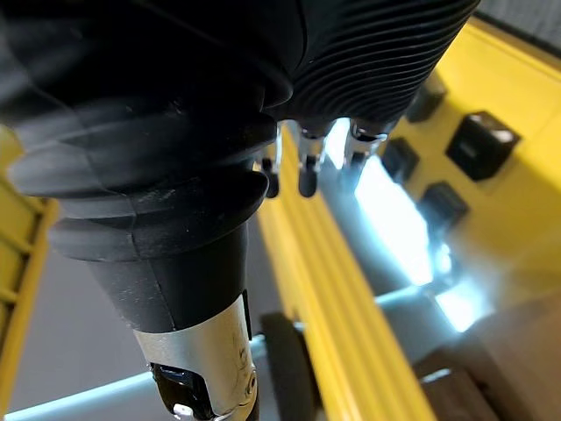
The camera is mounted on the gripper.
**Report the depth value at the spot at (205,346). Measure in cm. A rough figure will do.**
It's about 9 cm away.

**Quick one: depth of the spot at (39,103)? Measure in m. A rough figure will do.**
Roughly 0.04 m from the viewpoint.

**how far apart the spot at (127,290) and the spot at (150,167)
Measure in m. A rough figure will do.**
Straight line: 0.04 m.

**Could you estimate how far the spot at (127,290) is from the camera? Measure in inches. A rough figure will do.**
It's 3 in away.

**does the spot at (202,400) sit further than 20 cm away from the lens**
No.

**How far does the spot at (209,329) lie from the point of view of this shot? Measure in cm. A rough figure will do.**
That's 9 cm.

